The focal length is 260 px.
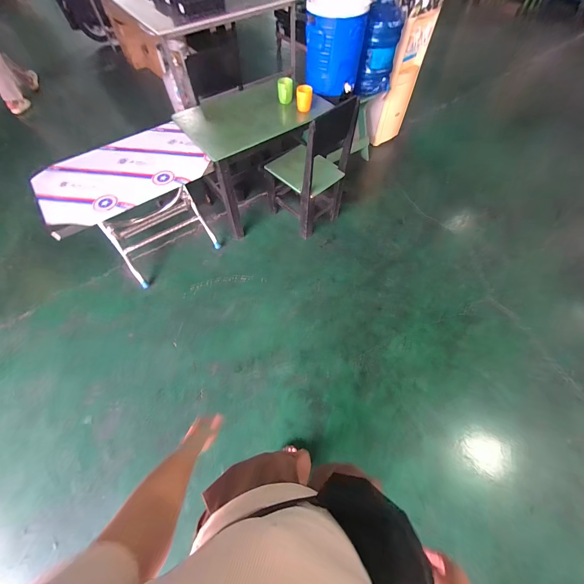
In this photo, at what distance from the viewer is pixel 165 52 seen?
1920mm

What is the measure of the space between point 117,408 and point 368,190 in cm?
228.0

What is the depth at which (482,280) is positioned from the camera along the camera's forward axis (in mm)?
1663

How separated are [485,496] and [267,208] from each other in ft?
6.325

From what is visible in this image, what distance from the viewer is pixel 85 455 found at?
1173 millimetres

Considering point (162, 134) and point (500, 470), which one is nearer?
point (500, 470)

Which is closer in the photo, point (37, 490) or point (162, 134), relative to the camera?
point (37, 490)

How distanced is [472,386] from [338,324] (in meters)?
0.746

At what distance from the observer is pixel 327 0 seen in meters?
1.244

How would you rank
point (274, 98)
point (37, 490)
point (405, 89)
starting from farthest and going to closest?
1. point (405, 89)
2. point (274, 98)
3. point (37, 490)

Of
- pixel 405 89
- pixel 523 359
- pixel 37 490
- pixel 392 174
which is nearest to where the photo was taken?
pixel 37 490

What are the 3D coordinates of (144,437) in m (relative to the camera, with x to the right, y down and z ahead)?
(-0.692, 0.680, 1.204)

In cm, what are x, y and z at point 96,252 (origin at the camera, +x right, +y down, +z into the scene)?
(-116.9, -23.6, 153.9)

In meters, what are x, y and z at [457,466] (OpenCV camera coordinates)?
(0.749, 0.791, 1.163)

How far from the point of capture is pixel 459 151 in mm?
2138

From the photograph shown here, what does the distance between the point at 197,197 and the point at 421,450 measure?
1991mm

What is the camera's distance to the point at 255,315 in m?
1.554

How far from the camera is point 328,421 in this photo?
123.1 cm

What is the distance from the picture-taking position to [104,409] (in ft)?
4.286

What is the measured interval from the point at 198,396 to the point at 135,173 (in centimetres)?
117.5

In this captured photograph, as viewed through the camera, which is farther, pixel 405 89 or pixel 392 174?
pixel 392 174

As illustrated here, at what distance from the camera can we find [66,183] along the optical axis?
1226mm

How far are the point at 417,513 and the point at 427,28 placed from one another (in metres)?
2.643
